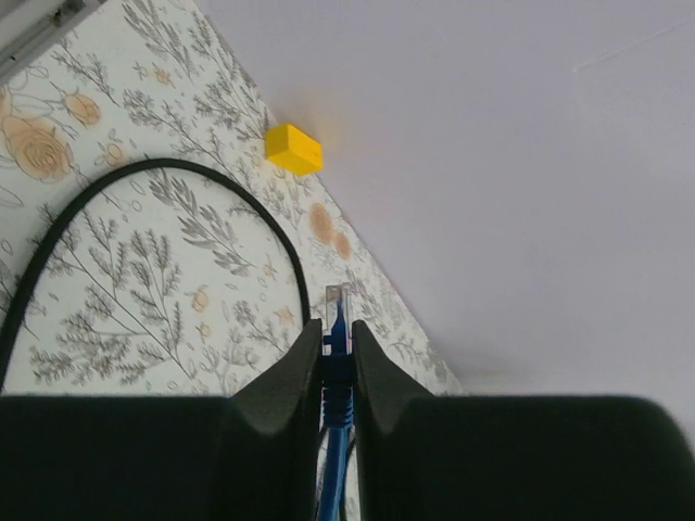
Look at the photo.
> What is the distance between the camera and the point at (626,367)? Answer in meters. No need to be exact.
0.59 meters
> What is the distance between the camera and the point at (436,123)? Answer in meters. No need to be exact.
0.38 meters
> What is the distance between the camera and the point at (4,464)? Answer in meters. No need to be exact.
0.03 meters
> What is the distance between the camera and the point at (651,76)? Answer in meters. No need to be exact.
0.32 meters
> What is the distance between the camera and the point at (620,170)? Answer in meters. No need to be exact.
0.38 meters
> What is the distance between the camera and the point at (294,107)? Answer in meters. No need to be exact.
0.40 meters
